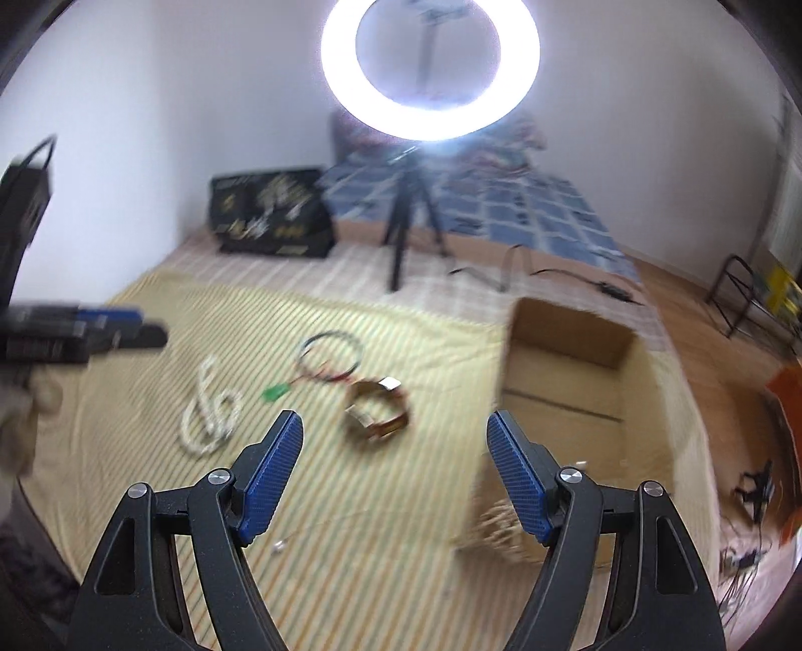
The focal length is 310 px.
**Question:** distance the cardboard box at (577, 383) and the leather-strapped watch at (388, 389)
a. 20.9 centimeters b. 5.4 centimeters c. 8.5 centimeters d. 13.4 centimeters
**Answer:** a

**Question:** Would you mind estimating how wide the leather-strapped watch at (388, 389) is?
a. 5.6 centimeters b. 2.7 centimeters
**Answer:** a

**Question:** depth from camera for the leather-strapped watch at (388, 389)
a. 54.8 centimeters b. 28.8 centimeters
**Answer:** b

**Question:** What distance separates the cardboard box at (577, 383) from the camera?
a. 62.4 centimeters b. 29.8 centimeters
**Answer:** b

